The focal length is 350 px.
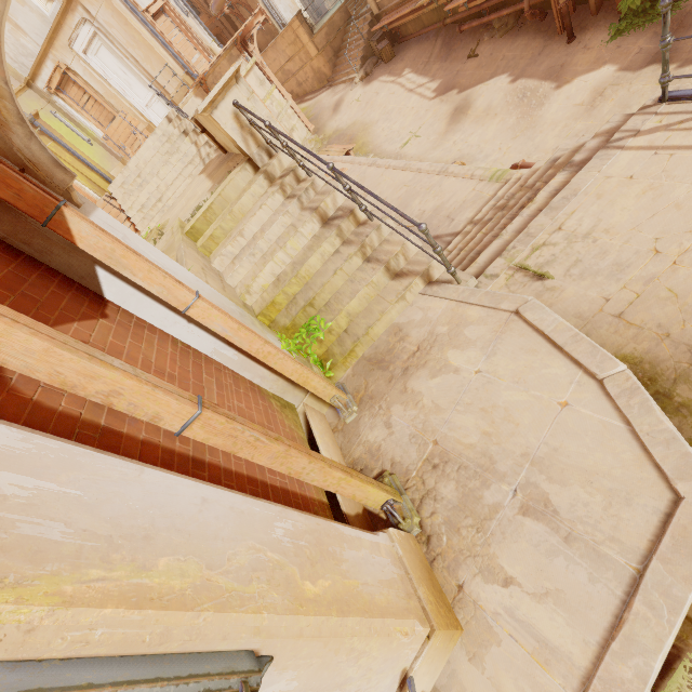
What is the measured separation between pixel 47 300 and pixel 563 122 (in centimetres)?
1184

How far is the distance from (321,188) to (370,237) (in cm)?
149

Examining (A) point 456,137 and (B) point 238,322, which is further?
(A) point 456,137

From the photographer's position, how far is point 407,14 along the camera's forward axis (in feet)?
47.6

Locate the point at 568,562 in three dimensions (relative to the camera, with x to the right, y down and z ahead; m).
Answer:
(1.50, 1.46, 2.33)

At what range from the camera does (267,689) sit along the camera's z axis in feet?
4.94

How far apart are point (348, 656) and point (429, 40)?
19214mm

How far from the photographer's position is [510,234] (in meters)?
4.59

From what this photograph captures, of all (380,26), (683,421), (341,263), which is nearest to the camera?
(683,421)

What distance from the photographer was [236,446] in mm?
2125

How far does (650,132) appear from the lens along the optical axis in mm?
3863

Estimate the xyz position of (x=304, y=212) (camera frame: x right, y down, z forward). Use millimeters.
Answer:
(-675, -2166, 5613)

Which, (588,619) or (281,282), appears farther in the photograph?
(281,282)

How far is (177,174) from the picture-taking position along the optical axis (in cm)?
1231

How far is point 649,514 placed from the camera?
7.25 feet

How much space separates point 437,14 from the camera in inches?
535

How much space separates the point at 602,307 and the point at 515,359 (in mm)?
915

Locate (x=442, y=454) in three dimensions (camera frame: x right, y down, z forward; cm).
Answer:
(92, 103, 327)

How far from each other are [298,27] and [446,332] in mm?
22080

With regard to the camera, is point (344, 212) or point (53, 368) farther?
point (344, 212)

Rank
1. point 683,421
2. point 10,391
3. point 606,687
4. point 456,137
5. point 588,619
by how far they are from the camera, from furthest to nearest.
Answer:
point 456,137, point 683,421, point 588,619, point 606,687, point 10,391

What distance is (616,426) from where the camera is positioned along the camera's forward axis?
2549 millimetres

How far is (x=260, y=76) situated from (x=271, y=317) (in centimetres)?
1624
